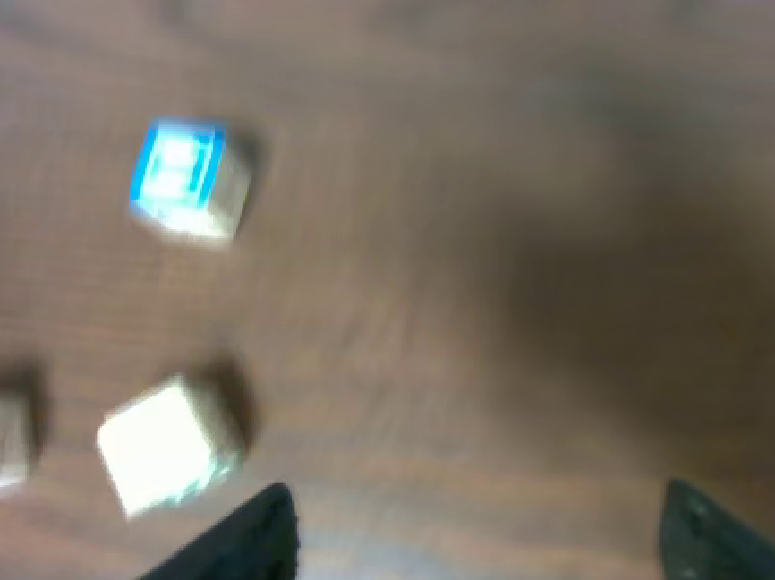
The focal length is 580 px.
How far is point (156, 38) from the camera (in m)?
0.268
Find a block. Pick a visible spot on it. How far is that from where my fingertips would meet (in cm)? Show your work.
Where the fingertips would meet: pixel (466, 533), depth ≈ 9.5 cm
Block: pixel (192, 172), depth ≈ 21.7 cm
Ahead = object depth - fingertip depth = 21.7 - 9.5 = 12.2 cm
Right of the fingertips ≈ -10.3 cm
Down from the fingertips ≈ -9.0 cm
Total distance = √(ahead² + right² + down²) = √(12.2² + (-10.3)² + (-9.0)²) = 18.3 cm
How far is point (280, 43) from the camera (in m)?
0.267
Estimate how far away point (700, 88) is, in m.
0.261
